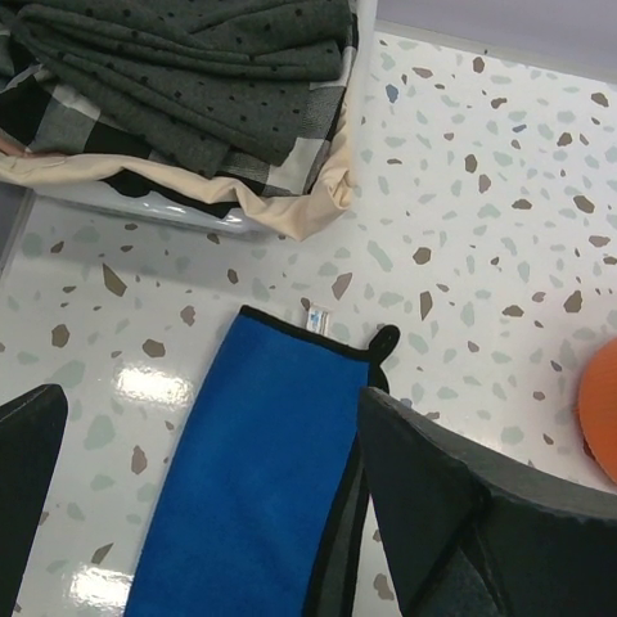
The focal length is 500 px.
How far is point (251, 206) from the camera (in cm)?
31.4
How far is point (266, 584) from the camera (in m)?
0.354
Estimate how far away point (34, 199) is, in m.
0.432
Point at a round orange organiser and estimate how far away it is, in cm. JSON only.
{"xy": [609, 386], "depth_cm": 36.2}
